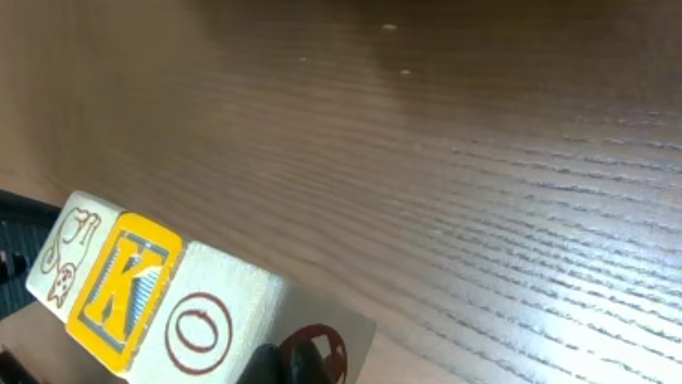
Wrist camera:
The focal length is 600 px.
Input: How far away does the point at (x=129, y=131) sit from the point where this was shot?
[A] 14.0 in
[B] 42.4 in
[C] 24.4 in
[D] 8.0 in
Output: A
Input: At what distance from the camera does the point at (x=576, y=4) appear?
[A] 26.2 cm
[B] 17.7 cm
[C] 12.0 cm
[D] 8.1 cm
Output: B
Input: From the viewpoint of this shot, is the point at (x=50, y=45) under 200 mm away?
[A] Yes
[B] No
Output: B
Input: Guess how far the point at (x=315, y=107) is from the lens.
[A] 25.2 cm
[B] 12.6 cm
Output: A
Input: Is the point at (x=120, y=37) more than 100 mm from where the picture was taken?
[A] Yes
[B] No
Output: A
